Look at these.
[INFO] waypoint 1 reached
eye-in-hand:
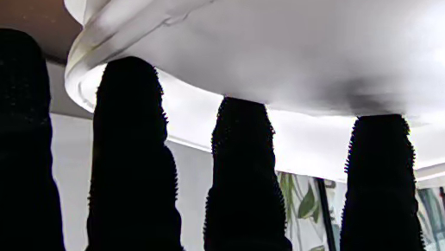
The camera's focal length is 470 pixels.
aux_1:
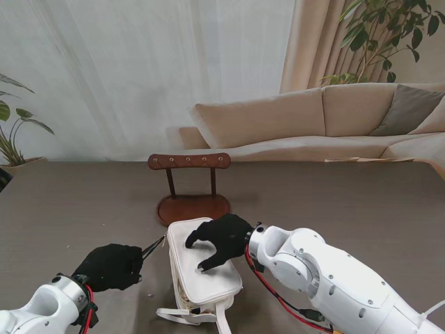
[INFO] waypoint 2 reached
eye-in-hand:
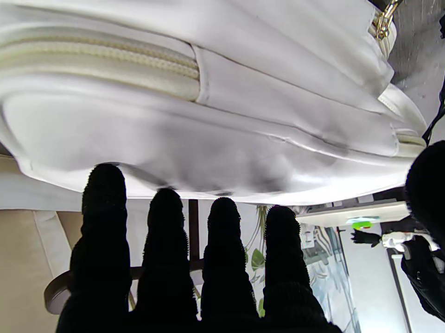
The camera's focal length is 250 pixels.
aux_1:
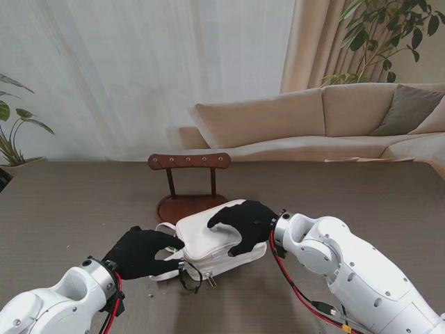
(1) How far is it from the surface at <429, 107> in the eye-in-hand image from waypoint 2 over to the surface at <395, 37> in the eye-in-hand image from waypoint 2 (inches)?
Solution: 7
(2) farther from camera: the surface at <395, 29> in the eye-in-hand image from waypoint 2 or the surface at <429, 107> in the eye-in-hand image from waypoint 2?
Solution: surface at <429, 107> in the eye-in-hand image from waypoint 2
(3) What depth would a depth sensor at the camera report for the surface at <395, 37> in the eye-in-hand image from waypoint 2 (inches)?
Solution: 7
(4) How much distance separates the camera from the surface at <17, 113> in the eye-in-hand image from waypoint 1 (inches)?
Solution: 4
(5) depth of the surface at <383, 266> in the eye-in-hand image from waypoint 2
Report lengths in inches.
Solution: 107
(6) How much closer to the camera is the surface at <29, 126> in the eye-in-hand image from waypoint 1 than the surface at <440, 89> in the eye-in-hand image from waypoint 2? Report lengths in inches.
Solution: 7
